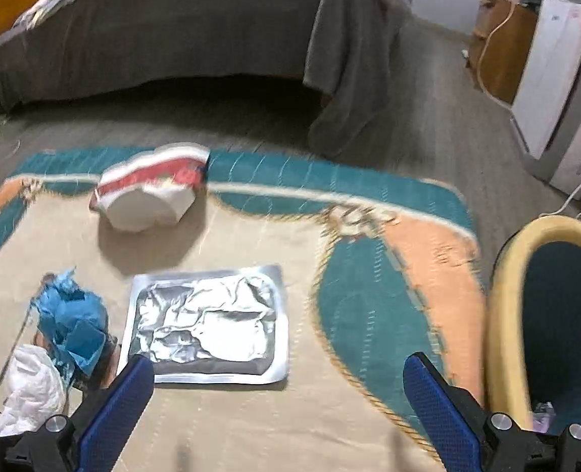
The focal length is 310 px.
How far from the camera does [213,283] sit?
0.561ft

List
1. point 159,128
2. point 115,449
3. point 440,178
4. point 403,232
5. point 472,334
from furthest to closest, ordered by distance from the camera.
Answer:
point 159,128, point 440,178, point 403,232, point 472,334, point 115,449

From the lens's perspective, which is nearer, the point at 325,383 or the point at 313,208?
the point at 325,383

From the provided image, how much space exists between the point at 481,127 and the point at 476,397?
3.339ft

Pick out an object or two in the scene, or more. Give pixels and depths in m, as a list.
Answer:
- red-and-white bag (151, 190): 0.174 m
- flat silver foil pouch (207, 322): 0.154 m

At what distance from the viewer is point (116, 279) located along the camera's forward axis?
0.605ft

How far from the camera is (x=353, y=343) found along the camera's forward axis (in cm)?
15.2

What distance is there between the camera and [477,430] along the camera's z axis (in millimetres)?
58

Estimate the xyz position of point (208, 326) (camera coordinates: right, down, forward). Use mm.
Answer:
(-42, 47, 152)

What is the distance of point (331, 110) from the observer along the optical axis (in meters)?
0.615

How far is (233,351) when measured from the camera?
14.5cm

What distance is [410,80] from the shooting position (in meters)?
1.065

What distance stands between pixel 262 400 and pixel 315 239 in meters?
0.103

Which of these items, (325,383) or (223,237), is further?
(223,237)

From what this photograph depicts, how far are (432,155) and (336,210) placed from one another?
2.005 feet

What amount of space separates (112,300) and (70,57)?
1.121 metres

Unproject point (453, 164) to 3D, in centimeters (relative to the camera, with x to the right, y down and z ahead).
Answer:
(40.2, -18.6, 68.1)

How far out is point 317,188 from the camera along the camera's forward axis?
0.723 ft
